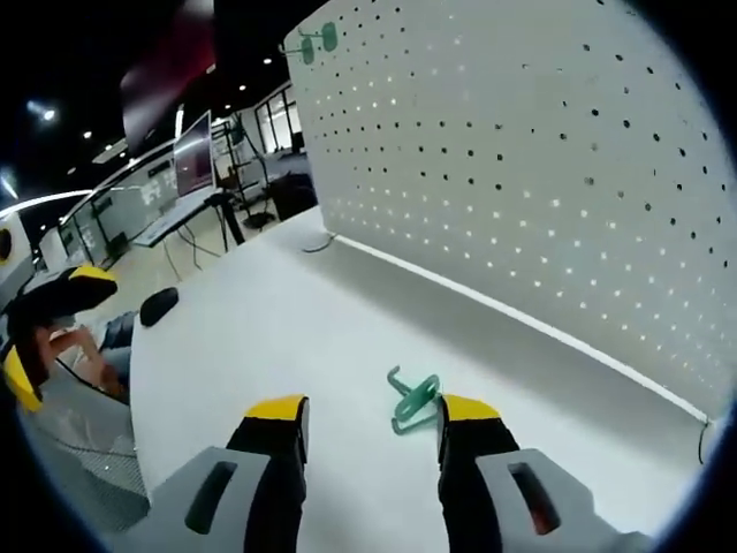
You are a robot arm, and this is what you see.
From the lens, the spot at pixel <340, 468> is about 136 mm away.
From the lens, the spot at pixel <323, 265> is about 351 mm away.
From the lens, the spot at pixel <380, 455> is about 142 mm away.
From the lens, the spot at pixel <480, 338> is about 210 mm away.
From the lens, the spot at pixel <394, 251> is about 316 mm away.
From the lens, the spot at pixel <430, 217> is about 241 mm away.
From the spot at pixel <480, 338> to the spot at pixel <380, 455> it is 138 mm.
